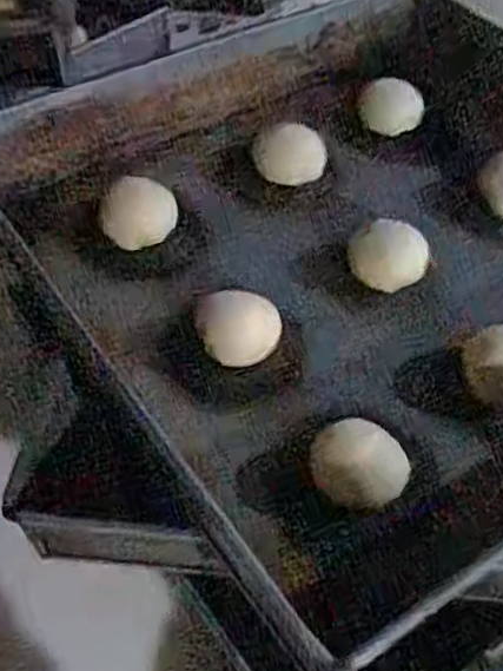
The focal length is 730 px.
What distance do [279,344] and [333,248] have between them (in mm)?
98

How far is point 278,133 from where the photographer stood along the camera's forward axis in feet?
1.754

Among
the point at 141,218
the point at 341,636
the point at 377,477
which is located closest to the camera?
the point at 377,477

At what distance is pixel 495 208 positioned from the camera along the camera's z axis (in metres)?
0.521

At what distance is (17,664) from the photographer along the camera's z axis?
0.473 meters

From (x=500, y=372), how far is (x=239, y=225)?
0.661 ft

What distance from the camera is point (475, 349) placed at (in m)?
0.419

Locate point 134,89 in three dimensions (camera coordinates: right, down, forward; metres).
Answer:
(-0.081, -0.174, 0.534)

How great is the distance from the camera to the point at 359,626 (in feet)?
1.338

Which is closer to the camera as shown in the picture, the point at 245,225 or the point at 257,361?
the point at 257,361

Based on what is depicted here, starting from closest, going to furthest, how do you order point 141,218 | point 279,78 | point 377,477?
point 377,477, point 141,218, point 279,78

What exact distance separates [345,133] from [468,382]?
10.39 inches

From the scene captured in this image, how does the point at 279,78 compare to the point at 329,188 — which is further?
the point at 279,78

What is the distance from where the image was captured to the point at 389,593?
40.7cm

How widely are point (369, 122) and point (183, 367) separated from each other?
0.254m

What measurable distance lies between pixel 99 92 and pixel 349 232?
0.196 metres

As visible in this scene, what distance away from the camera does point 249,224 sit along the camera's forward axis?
1.649 ft

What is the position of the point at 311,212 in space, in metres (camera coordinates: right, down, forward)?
(0.043, -0.087, 0.521)

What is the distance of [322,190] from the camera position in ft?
1.750

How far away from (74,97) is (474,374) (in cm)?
31.9

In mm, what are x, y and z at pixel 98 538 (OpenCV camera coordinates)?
(-81, 108, 393)

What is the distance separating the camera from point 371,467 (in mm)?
369

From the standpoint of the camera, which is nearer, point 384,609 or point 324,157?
point 384,609
